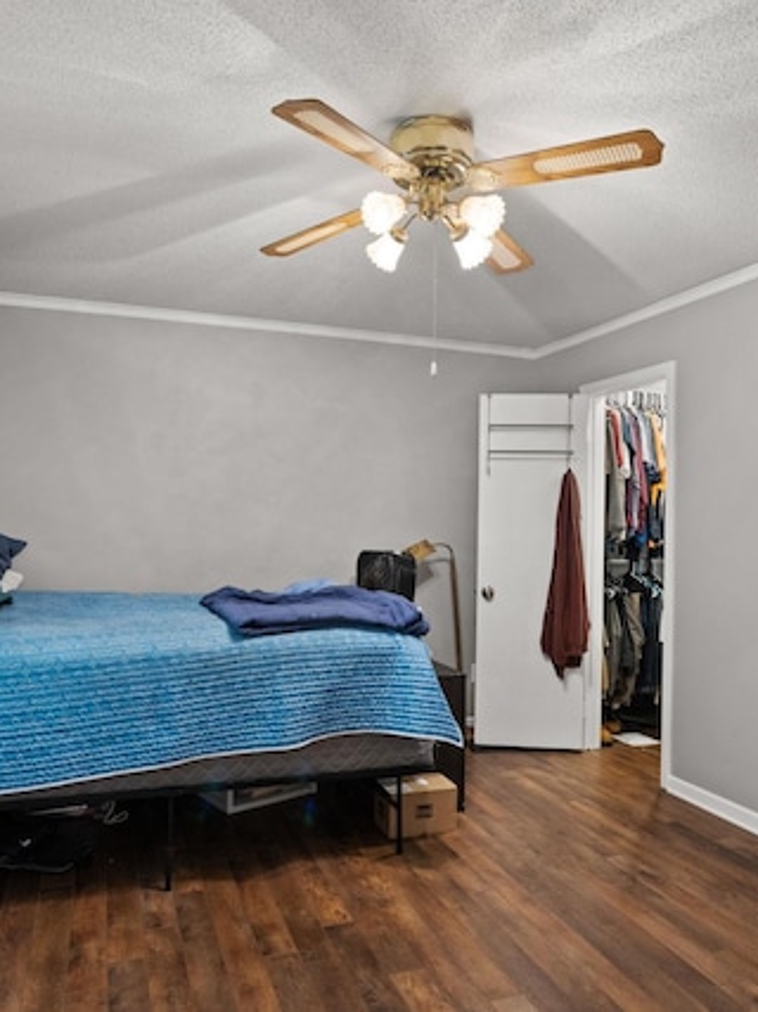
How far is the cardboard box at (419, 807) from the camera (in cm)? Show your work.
Opposite edges: (373, 806), (458, 807)
Real size ≈ 34.4 cm
Size in pixels = √((458 − 373)² + (807 − 806)²) = 85 px
Focal length ≈ 760 px
Distance from the camera = focal length × real size / size in pixels = 760 × 34.4 / 85 = 307.6 cm
